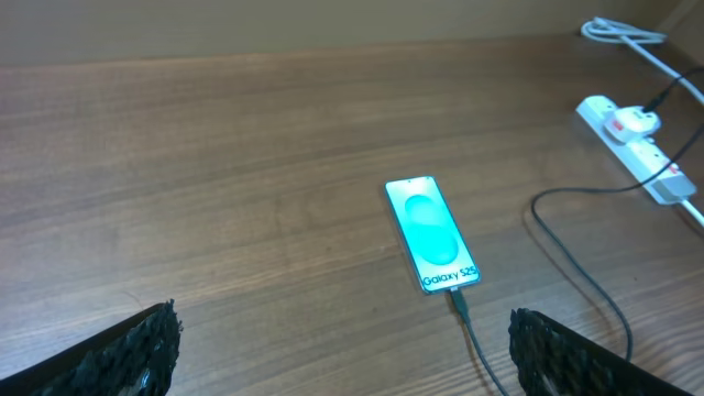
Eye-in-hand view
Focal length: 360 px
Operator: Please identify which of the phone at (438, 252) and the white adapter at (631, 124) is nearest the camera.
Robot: Should be the phone.
